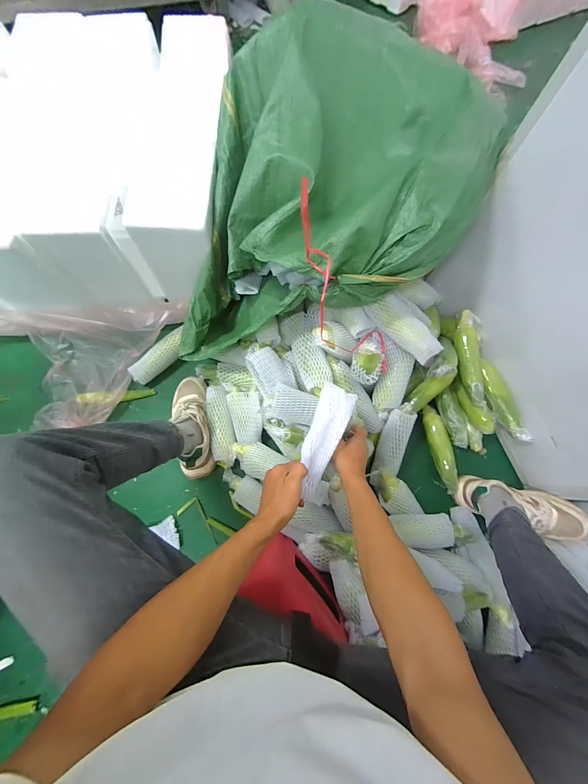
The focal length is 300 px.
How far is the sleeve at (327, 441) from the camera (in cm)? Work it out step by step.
Endpoints: (342, 388), (303, 500)
Real size ≈ 21.2 cm
Size in the image = √((342 - 303)² + (500 - 388)²) = 119 px
Depth = focal length · real size / size in the image = 300 · 21.2 / 119 = 53.4 cm
